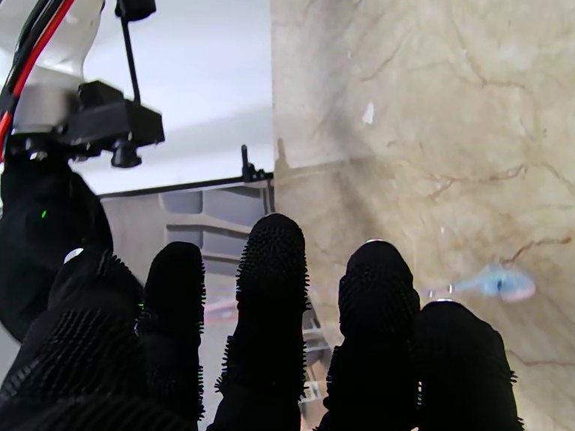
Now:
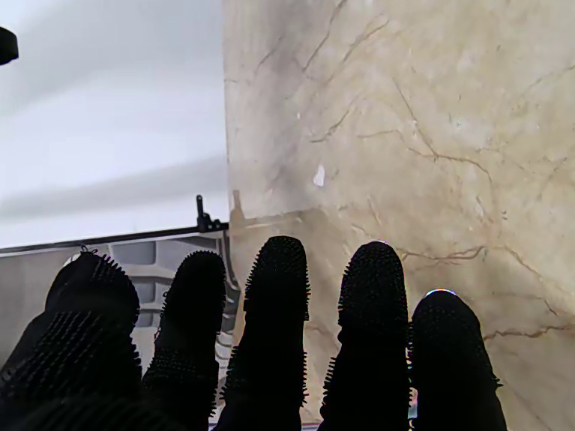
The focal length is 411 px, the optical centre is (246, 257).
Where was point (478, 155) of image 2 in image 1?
[524, 77]
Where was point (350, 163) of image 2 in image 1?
[400, 97]
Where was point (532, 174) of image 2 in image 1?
[572, 91]
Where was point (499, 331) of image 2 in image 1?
[534, 241]
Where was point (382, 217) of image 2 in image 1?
[429, 148]
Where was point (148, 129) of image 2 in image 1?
[192, 80]
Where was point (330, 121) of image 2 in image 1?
[381, 58]
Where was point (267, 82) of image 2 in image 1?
[317, 22]
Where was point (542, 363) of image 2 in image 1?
[570, 265]
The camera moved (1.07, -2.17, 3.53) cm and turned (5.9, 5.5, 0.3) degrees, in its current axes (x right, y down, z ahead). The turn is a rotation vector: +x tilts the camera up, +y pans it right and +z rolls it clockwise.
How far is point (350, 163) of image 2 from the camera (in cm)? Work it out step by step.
Same point in image 1: (400, 97)
Lens distortion: small
With the camera's turn undone = (400, 97) rotated by (-5.9, -5.5, -0.3) degrees = (351, 147)
Disparity in y = 147 - 163 = -16 px
Pixels from centre = 147 - 257 = -110 px
Depth = (focal length * move down - pixels from centre * move ahead) / disparity = (411 * (-2.17) - (-110) * 3.53) / (-16) = (-891.87 - (-388.3)) / (-16) = -503.57 / (-16) = 31.5 cm
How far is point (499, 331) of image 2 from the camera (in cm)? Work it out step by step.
Same point in image 1: (534, 241)
Lens distortion: small
With the camera's turn undone = (534, 241) rotated by (-5.9, -5.5, -0.3) degrees = (479, 282)
Disparity in y = 282 - 331 = -49 px
Pixels from centre = 282 - 257 = 25 px
Depth = (focal length * move down - pixels from centre * move ahead) / disparity = (411 * (-2.17) - 25 * 3.53) / (-49) = (-891.87 - 88.25) / (-49) = -980.12 / (-49) = 20.0 cm
